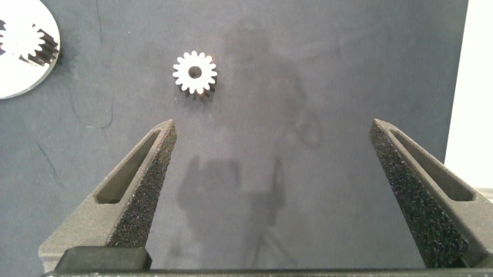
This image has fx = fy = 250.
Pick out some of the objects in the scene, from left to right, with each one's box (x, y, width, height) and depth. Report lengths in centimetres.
silver metal gear: [0, 20, 59, 46], 26.1 cm
silver metal gear: [173, 51, 44, 45], 30.1 cm

